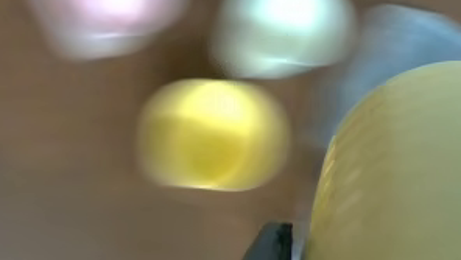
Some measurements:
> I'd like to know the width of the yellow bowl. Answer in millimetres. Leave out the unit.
77
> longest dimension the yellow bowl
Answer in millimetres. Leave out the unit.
132
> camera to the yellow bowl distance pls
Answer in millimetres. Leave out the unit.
372
